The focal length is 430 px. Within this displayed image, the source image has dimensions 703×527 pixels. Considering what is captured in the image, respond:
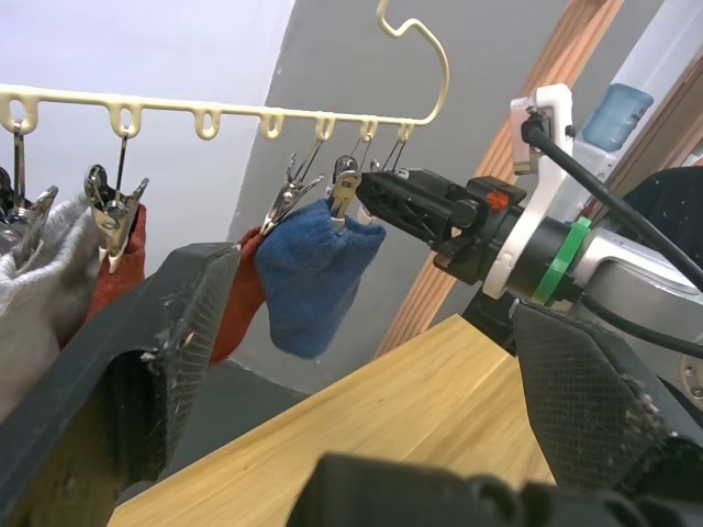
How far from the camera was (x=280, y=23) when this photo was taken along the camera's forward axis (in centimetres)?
95.5

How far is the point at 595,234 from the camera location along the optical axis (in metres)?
0.234

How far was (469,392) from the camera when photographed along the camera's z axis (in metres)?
0.474

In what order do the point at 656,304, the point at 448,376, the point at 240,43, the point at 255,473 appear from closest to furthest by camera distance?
1. the point at 656,304
2. the point at 255,473
3. the point at 448,376
4. the point at 240,43

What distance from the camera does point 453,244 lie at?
0.252m

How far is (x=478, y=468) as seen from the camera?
0.387 meters

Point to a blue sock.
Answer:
(314,276)

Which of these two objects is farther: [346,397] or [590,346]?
[346,397]

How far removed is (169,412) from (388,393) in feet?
1.336

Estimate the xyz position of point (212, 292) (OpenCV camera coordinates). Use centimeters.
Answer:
(-2.6, 0.6, 8.1)

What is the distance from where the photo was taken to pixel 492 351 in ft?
1.809

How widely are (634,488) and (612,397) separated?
0.55 inches

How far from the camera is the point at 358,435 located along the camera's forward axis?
0.397 meters

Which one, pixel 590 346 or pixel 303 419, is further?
pixel 303 419

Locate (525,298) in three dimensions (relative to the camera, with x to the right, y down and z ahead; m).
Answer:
(0.101, 0.021, 0.250)

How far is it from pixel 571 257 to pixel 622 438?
18.7 centimetres

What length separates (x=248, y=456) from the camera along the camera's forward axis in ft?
1.150

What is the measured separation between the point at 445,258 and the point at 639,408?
7.77 inches
